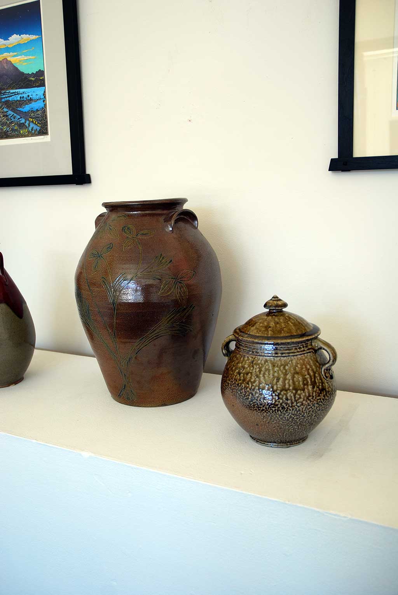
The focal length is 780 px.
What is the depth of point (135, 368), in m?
1.404
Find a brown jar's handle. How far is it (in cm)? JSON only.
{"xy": [331, 358], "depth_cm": 125.0}
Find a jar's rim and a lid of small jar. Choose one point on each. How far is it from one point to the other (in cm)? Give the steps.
Jar's rim: at (144, 205), depth ≈ 140.9 cm
Lid of small jar: at (276, 325), depth ≈ 124.8 cm
Offset across the image ≈ 30.8 cm
Depth offset = 140.9 - 124.8 = 16.1 cm
Total distance = √(offset across the image² + depth offset²) = √(30.8² + 16.1²) = 34.8 cm
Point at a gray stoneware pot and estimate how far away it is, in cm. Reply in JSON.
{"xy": [278, 377], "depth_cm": 120.9}
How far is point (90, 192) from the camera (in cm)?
173.0
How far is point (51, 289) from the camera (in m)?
1.851
